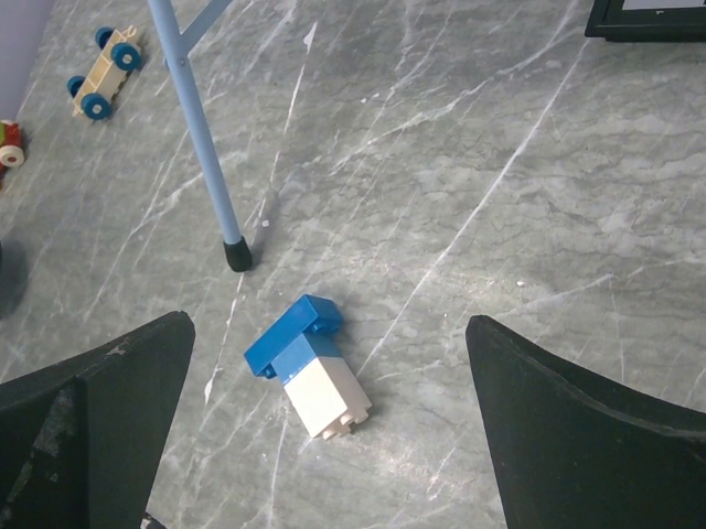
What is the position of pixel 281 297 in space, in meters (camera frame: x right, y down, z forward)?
(-0.054, 0.025, 0.361)

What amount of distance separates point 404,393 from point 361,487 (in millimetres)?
66

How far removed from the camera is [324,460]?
1.041 feet

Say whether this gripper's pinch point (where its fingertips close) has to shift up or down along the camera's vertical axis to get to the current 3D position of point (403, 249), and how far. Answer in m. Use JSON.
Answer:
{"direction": "up", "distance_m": 0.028}

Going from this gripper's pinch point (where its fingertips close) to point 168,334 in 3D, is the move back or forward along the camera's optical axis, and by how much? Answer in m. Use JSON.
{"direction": "back", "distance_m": 0.021}

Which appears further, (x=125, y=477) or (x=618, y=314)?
(x=618, y=314)

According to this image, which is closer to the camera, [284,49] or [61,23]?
[284,49]

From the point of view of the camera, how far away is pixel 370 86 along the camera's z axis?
14.10 inches

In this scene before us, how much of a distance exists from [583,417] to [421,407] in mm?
224

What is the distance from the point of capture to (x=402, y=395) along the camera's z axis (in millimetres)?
299

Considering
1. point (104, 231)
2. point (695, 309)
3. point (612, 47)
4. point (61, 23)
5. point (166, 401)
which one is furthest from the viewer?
point (61, 23)

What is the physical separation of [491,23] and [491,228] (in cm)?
14.2

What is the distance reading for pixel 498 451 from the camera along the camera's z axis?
0.391 feet

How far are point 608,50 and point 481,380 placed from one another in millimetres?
240

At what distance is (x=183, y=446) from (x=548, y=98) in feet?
1.205

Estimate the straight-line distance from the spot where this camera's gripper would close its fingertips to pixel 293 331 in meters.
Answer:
0.165

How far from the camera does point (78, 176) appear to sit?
54.4 centimetres

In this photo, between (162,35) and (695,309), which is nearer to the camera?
(695,309)

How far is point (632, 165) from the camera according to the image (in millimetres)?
259

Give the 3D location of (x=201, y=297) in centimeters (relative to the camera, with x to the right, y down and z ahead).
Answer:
(-12.9, 2.8, 40.4)

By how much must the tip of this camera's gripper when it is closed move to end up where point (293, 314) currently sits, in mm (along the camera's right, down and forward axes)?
(-31, 15, 163)

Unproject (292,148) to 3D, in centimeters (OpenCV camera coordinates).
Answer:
(-4.9, -9.4, 38.5)

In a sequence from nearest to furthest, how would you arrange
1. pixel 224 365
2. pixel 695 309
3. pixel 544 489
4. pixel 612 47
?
pixel 544 489
pixel 695 309
pixel 612 47
pixel 224 365

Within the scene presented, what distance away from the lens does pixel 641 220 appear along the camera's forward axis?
0.252 meters

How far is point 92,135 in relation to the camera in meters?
0.546

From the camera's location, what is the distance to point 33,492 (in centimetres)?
7.4

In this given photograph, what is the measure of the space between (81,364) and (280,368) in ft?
0.716
